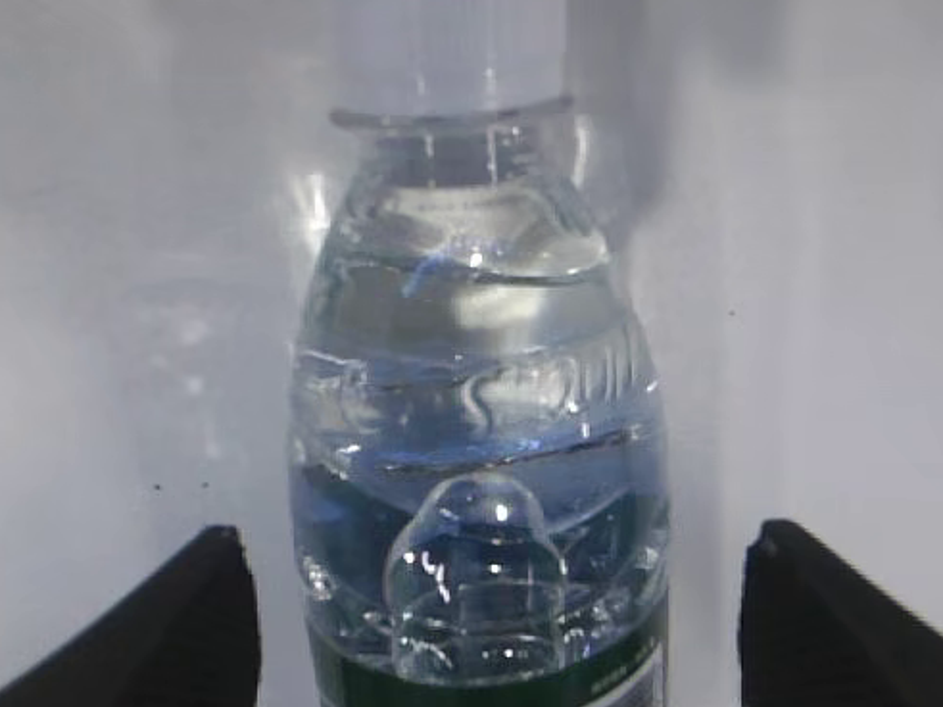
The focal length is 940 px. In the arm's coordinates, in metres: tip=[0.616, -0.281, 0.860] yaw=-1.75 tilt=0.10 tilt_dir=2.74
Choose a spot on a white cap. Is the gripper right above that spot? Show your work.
White cap: pixel (461, 35)
Going straight down, the gripper lands at: (492, 514)
Offset right in the picture ≈ -0.006 m
Offset up in the picture ≈ 0.050 m
Picture right, in the arm's axes = (cos(yaw), sin(yaw)) = (cos(-1.75), sin(-1.75)) = (-0.178, -0.984)
Picture up, in the arm's axes = (-sin(yaw), cos(yaw)) = (0.984, -0.178)
Move = offset right × picture right + offset up × picture up = -0.006 × (-0.178, -0.984) + 0.050 × (0.984, -0.178) = (0.050, -0.003) m
Target = tip + move = (0.616, -0.281) + (0.050, -0.003) = (0.666, -0.284) m
Distance to move = √(0.050² + (-0.003)²) = 0.050 m
Lined up (within 0.02 m)? 0.050 ≥ 0.02, so no
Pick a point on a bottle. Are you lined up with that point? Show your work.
Bottle: pixel (479, 456)
Going straight down, the gripper lands at: (492, 514)
Offset right in the picture ≈ -0.002 m
Offset up in the picture ≈ 0.006 m
Picture right, in the arm's axes = (cos(yaw), sin(yaw)) = (cos(-1.75), sin(-1.75)) = (-0.178, -0.984)
Picture up, in the arm's axes = (-sin(yaw), cos(yaw)) = (0.984, -0.178)
Move = offset right × picture right + offset up × picture up = -0.002 × (-0.178, -0.984) + 0.006 × (0.984, -0.178) = (0.006, 0.001) m
Target = tip + move = (0.616, -0.281) + (0.006, 0.001) = (0.622, -0.280) m
Distance to move = √(0.006² + 0.001²) = 0.006 m
Lined up (within 0.02 m)? 0.006 < 0.02, so yes
